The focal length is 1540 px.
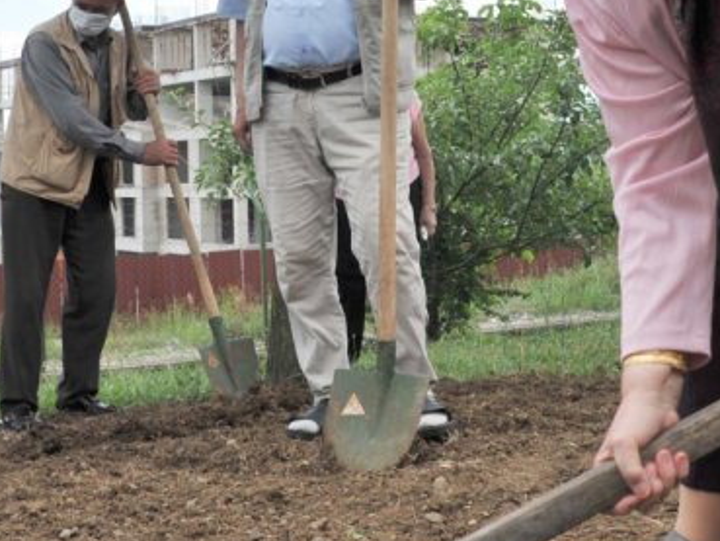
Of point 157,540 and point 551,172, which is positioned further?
point 551,172

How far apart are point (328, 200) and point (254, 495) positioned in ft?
4.22

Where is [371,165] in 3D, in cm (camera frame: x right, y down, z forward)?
(4, -33, 490)

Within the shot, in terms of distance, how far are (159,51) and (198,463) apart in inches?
1115

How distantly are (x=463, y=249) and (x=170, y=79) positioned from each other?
22874mm

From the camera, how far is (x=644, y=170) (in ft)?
8.30

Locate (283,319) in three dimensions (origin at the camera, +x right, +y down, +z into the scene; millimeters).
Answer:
(-336, 215, 6775)

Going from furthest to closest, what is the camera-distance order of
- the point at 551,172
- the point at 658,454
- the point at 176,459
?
the point at 551,172
the point at 176,459
the point at 658,454

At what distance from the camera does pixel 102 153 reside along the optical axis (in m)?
5.98

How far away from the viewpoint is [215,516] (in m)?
3.95

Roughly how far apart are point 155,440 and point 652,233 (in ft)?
10.1

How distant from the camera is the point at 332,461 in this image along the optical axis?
4481 millimetres

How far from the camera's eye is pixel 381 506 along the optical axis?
155 inches

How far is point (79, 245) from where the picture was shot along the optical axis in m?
6.19

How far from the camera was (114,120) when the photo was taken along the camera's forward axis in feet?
20.5

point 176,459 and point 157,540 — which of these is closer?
point 157,540

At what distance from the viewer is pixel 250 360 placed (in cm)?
617

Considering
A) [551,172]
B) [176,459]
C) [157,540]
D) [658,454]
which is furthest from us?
[551,172]

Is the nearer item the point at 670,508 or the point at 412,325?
the point at 670,508

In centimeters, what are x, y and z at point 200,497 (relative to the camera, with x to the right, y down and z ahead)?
(-44, 62, 421)

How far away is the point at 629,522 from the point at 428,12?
554cm

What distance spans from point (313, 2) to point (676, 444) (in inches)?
113

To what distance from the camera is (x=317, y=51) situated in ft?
16.1
